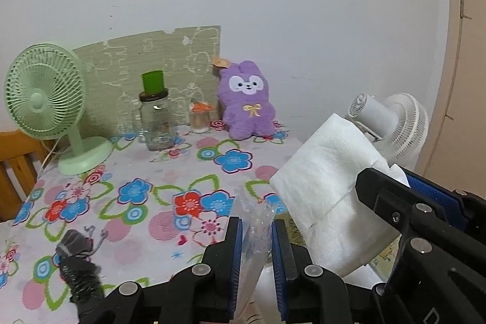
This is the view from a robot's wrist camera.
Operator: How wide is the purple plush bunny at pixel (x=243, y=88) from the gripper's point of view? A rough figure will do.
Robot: 12 centimetres
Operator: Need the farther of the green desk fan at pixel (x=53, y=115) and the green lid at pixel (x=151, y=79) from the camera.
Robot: the green lid
